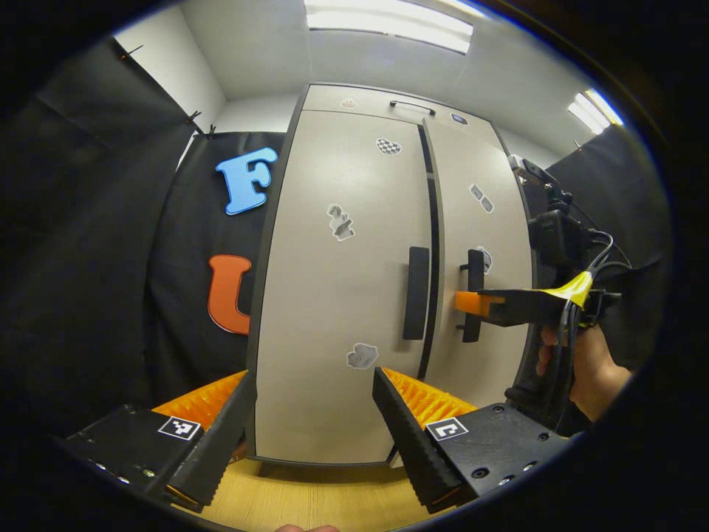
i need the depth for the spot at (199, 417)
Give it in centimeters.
7
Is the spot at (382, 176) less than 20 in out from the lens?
yes
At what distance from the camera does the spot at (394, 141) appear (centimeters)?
37
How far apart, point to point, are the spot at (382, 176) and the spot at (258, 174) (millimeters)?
633
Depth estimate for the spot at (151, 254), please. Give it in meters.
0.58
